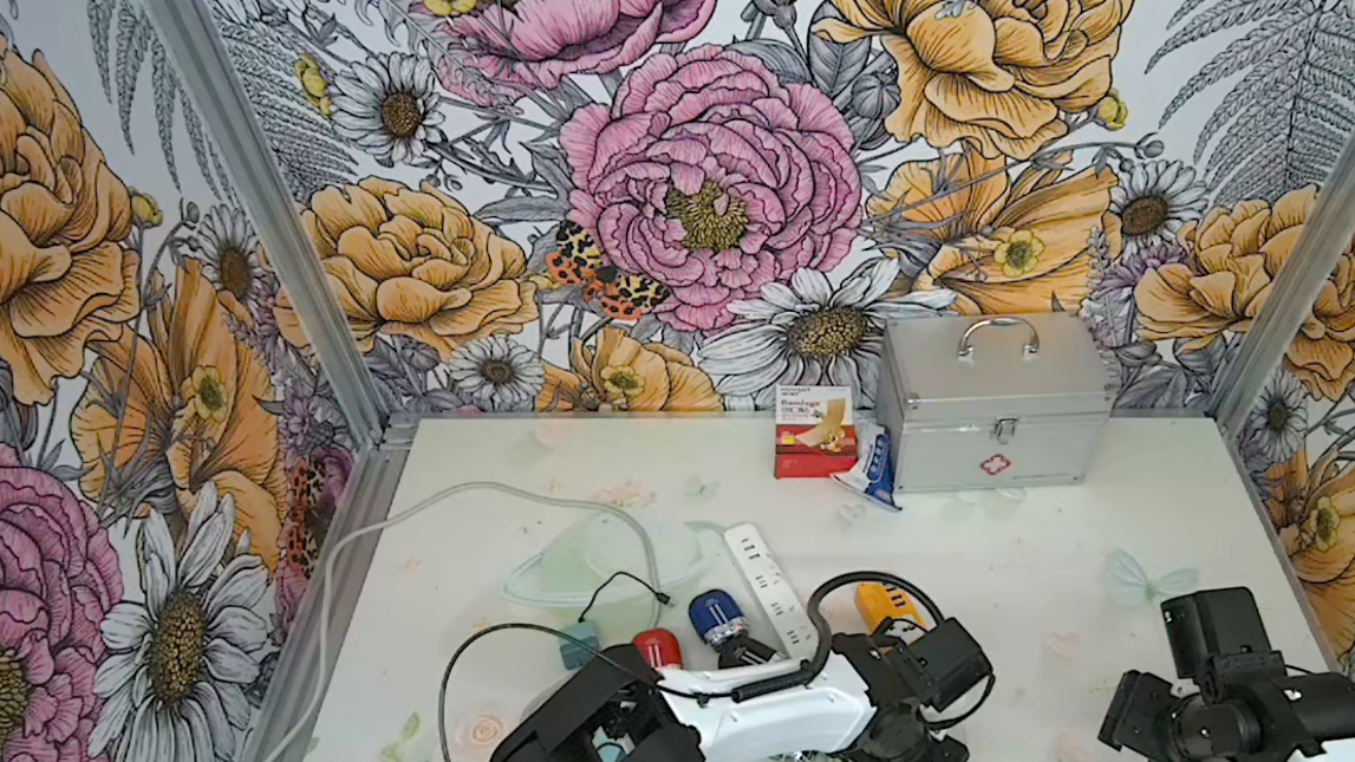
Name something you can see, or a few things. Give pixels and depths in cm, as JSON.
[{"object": "blue white packet", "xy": [872, 473], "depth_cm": 112.1}, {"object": "silver metal case", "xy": [975, 401], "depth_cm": 106.2}, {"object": "red cardboard box", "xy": [816, 434], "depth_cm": 117.1}]
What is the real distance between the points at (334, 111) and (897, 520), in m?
0.777
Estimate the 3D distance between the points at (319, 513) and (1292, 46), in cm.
122.3
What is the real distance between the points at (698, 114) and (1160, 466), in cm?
73.7
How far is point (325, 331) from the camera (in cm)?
112.4
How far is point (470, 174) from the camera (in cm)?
99.7
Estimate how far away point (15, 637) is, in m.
0.679
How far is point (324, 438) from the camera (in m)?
1.159
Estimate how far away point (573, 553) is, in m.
1.095
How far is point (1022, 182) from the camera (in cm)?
101.4
